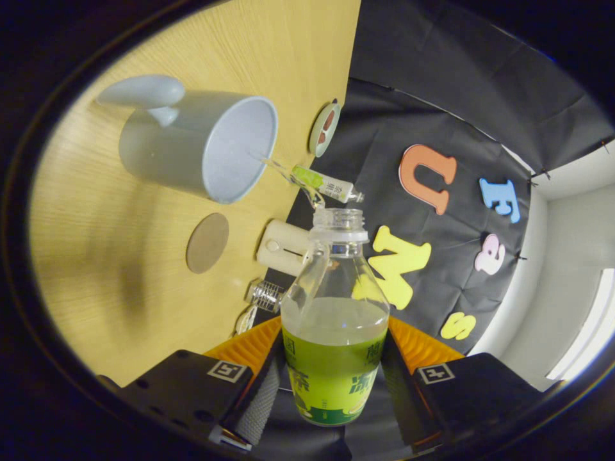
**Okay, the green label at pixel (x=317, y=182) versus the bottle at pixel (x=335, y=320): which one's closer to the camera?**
the bottle

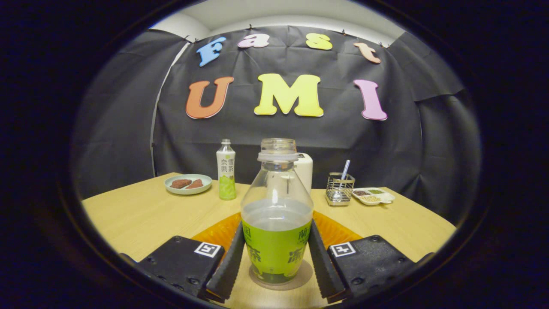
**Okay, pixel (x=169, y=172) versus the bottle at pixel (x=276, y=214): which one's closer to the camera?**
the bottle at pixel (x=276, y=214)

